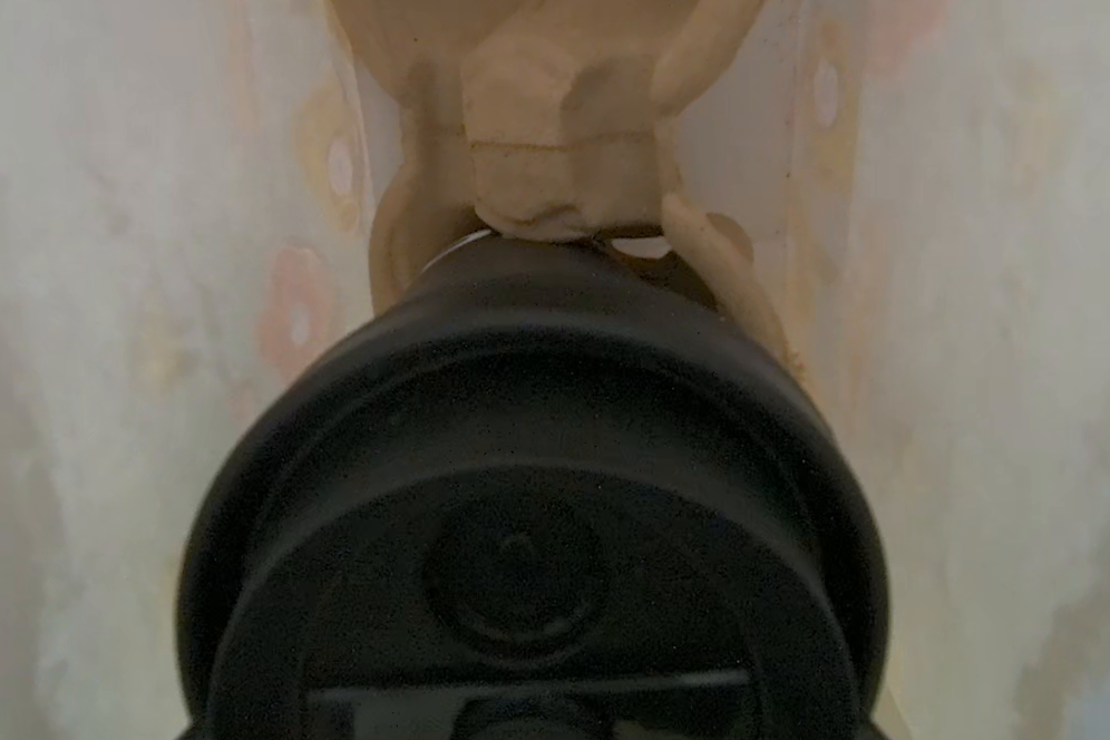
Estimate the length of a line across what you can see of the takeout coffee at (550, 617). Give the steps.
Physical span ≈ 7.3 cm
Edges: (179, 617), (887, 617)
Apparent span = 887 − 179 = 708 px
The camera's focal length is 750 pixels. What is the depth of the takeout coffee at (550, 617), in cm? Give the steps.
Distance = focal length × physical span / apparent span = 750 × 7.3 / 708 = 7.7 cm
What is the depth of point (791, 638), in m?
0.070
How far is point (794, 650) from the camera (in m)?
0.070
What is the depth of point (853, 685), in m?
0.072
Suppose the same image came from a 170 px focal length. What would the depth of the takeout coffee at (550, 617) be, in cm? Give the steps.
Distance = focal length × physical span / apparent span = 170 × 7.3 / 708 = 1.8 cm
